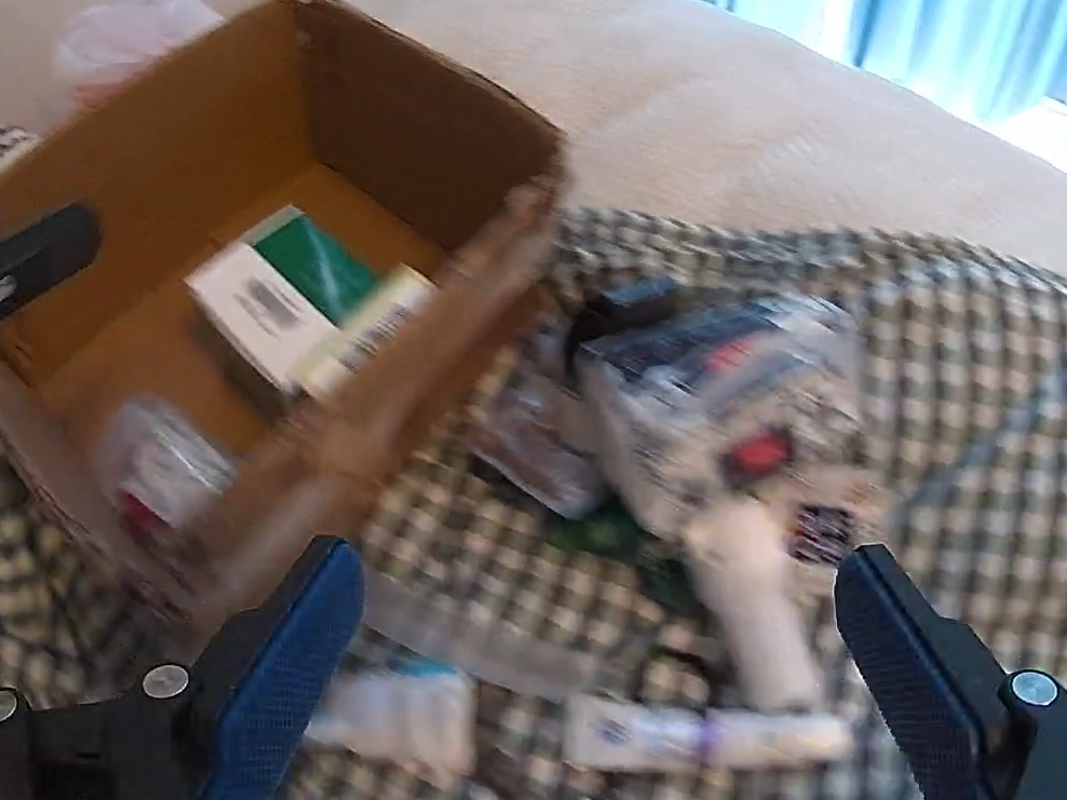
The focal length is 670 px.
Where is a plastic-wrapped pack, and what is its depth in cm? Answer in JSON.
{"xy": [713, 402], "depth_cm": 25.8}
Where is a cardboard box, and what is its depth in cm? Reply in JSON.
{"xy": [306, 105], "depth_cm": 39.4}
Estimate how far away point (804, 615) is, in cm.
29.4
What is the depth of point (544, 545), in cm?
32.3
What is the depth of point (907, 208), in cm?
39.4
